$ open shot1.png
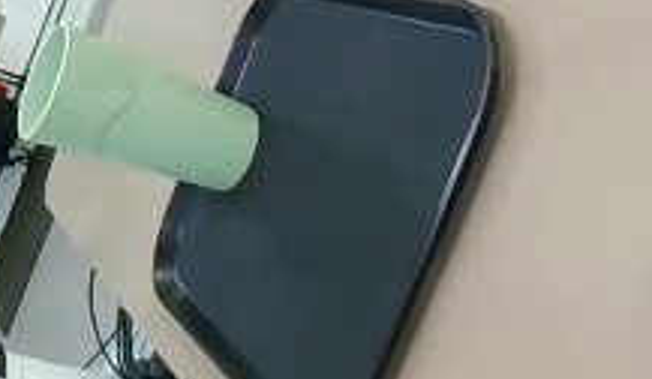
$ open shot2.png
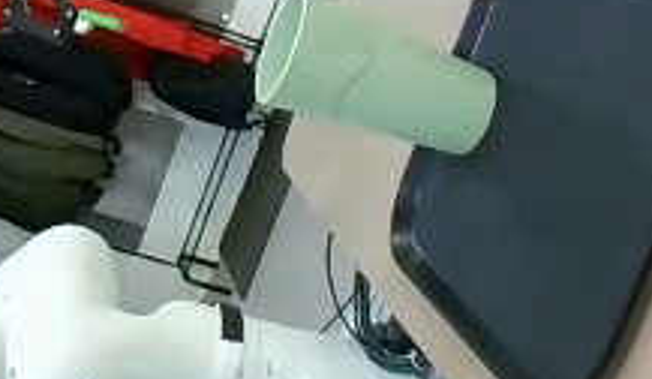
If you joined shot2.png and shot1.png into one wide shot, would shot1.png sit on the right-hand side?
yes
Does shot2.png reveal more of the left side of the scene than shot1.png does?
yes
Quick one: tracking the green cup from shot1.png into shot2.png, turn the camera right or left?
right
